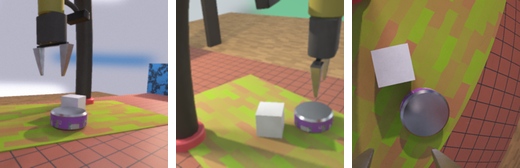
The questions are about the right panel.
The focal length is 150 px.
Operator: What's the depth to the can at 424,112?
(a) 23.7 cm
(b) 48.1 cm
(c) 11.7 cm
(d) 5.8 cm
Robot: (a) 23.7 cm
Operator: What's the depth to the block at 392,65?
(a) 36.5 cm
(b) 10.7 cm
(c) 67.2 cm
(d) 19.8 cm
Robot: (d) 19.8 cm
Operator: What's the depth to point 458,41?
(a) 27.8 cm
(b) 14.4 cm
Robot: (a) 27.8 cm
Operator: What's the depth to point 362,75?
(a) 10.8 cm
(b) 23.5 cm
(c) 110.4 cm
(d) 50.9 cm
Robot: (b) 23.5 cm
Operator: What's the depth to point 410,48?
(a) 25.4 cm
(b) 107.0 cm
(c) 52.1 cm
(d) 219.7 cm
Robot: (a) 25.4 cm
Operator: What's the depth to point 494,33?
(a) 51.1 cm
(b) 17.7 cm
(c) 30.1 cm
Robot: (c) 30.1 cm
